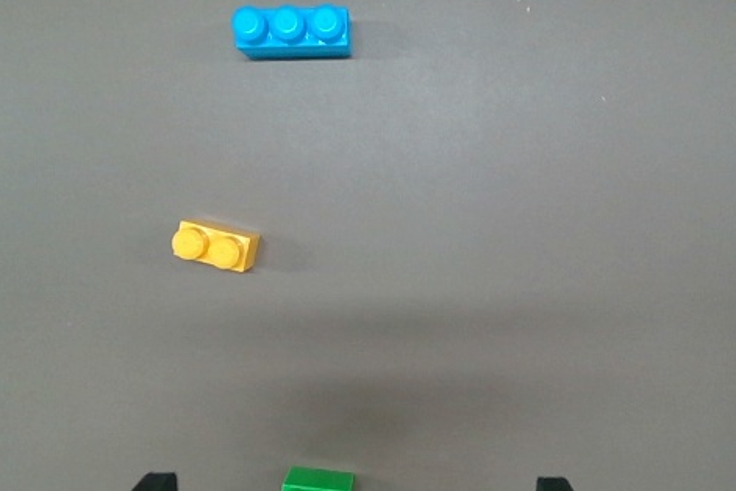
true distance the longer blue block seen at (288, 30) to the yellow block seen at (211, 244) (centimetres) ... 19
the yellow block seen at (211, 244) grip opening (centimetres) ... 4
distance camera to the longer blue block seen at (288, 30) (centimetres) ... 49
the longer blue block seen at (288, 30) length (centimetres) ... 9
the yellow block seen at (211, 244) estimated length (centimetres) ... 7
